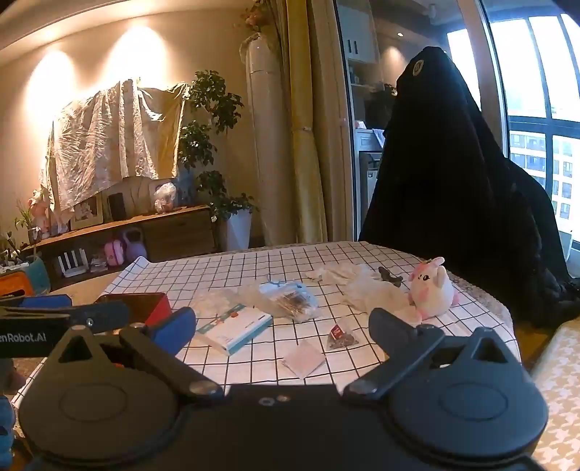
Between point (286,28) and point (193,53), the more distant from the lens is point (193,53).
The depth of point (295,151) is 1.81 m.
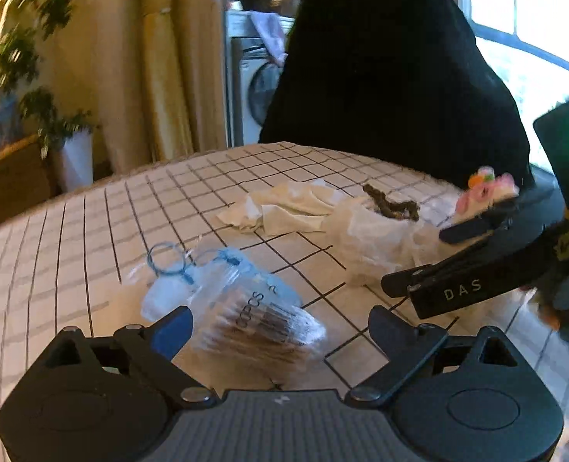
Between point (296,206) and point (92,294), the more distant from the lens is point (296,206).
The depth of point (295,48) is 0.63 m.
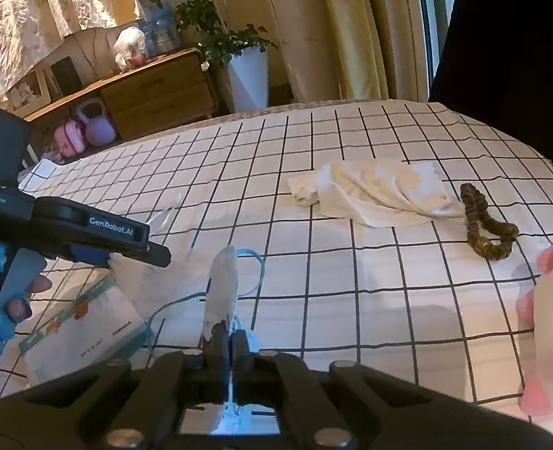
Between point (198,105) and point (317,424), the more distant from the lens is point (198,105).
The depth of point (366,140) is 0.44 m.
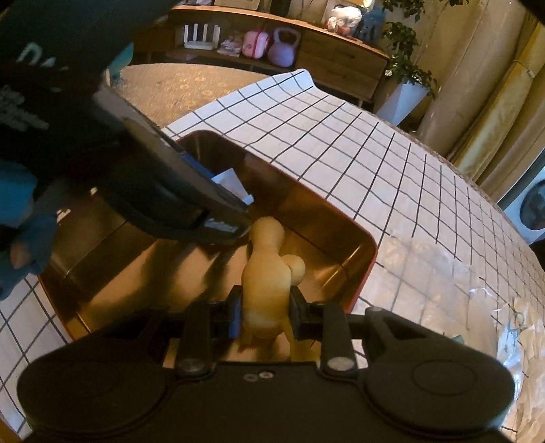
Between point (211,296) and point (387,169), the more distant from the lens is point (387,169).
The depth of point (139,32) is 1.23 m.
